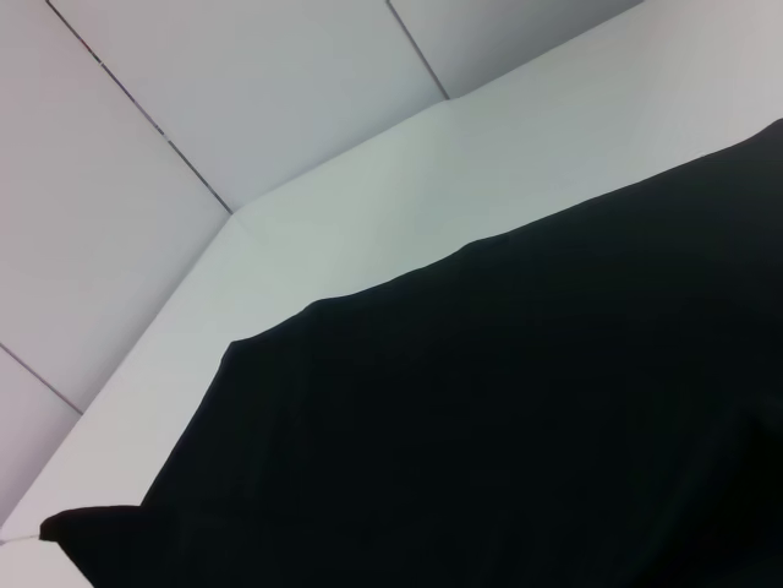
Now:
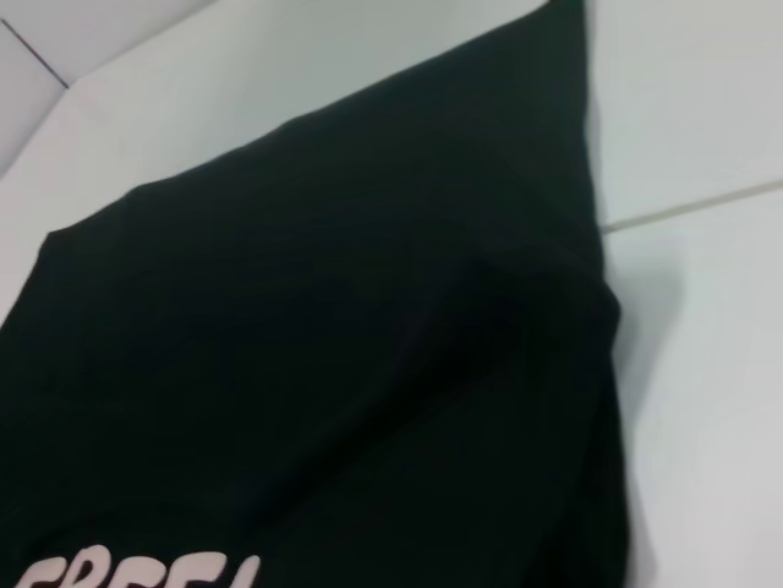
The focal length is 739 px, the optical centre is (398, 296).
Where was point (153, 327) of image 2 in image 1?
[344, 456]
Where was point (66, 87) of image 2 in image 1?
[231, 213]
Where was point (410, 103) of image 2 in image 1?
[614, 227]
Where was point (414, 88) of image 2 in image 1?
[616, 212]
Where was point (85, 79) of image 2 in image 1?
[249, 205]
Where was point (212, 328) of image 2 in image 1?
[412, 462]
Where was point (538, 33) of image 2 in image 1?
[762, 155]
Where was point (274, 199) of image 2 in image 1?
[466, 324]
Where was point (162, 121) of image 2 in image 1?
[332, 245]
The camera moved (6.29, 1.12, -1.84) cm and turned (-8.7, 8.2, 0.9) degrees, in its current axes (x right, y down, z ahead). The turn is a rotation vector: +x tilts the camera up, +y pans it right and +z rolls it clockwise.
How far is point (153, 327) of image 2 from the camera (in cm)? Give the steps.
In image 1: (344, 456)
Lens distortion: small
With the camera's turn undone = (344, 456) rotated by (8.7, -8.2, -0.9) degrees = (240, 345)
Parallax in x = 240 − 153 = 87 px
Pixels from centre = 240 − 398 = -158 px
Depth = (focal length × move right − pixels from centre × move ahead) ÷ parallax = (739 × 6.29 − (-158) × (-1.84)) ÷ 87 = (4648.31 − 290.72) ÷ 87 = 4357.59 ÷ 87 = 50.1 cm
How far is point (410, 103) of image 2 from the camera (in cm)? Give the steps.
In image 1: (614, 227)
Lens distortion: small
With the camera's turn undone = (614, 227) rotated by (8.7, -8.2, -0.9) degrees = (505, 113)
Parallax in x = 505 − 410 = 95 px
Pixels from centre = 505 − 398 = 107 px
Depth = (focal length × move right − pixels from centre × move ahead) ÷ parallax = (739 × 6.29 − 107 × (-1.84)) ÷ 95 = (4648.31 − (-196.88)) ÷ 95 = 4845.19 ÷ 95 = 51.0 cm
